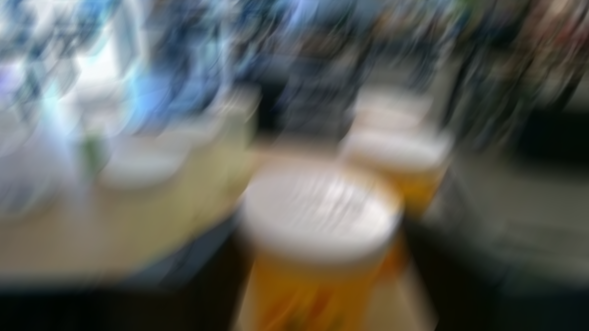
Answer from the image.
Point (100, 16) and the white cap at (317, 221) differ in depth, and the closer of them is the white cap at (317, 221).
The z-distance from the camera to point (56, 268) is 0.14 metres.
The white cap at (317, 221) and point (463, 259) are 0.04 metres apart.
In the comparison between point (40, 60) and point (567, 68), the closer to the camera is point (567, 68).
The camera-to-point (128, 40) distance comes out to 4.42 metres.
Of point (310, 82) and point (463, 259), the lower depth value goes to point (463, 259).
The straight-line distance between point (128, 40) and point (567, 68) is 5.38 metres.
